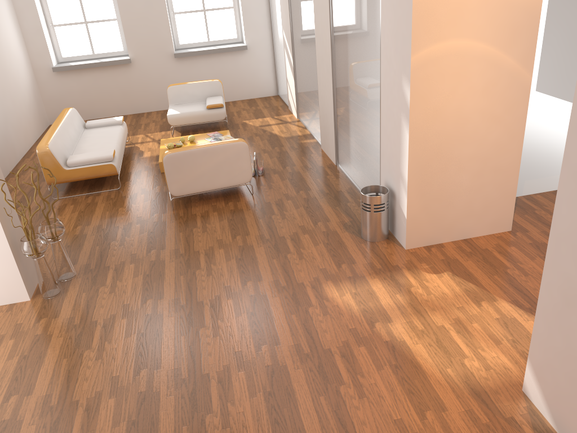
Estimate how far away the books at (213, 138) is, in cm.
710.9
